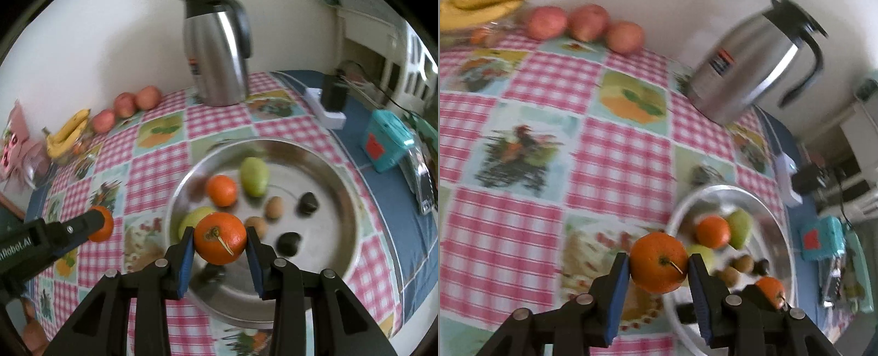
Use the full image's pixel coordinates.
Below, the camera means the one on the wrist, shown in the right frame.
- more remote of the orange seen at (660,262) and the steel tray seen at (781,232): the steel tray
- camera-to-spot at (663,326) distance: 7.2 inches
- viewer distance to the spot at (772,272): 11.0 inches
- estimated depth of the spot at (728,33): 11.8 inches
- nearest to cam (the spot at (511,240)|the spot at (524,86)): the spot at (511,240)
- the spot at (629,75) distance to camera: 13.3 inches
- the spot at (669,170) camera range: 11.0 inches
